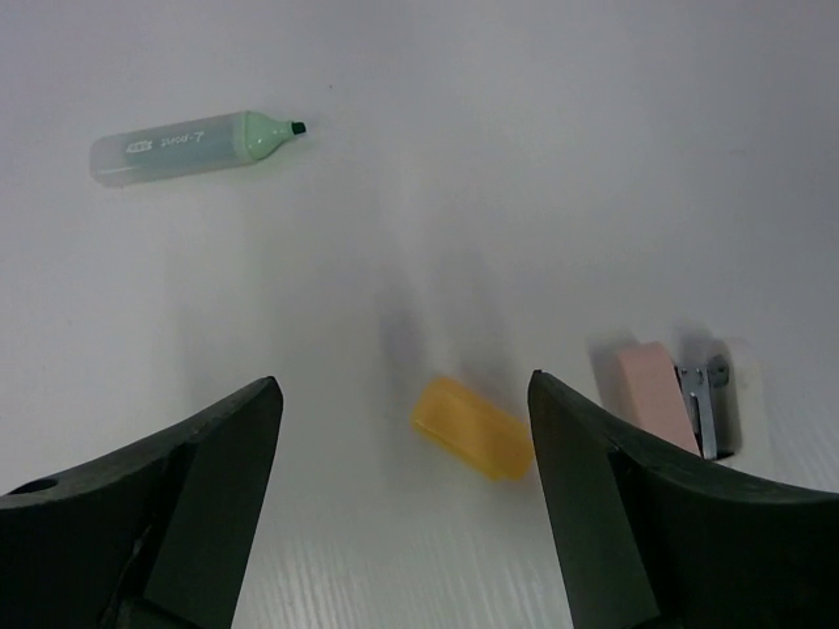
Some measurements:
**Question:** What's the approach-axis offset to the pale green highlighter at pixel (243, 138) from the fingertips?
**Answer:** 4.9in

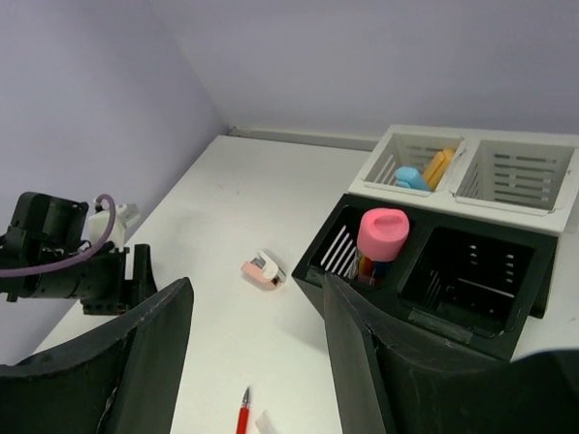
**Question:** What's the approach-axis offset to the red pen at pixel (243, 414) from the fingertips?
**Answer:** 1.6in

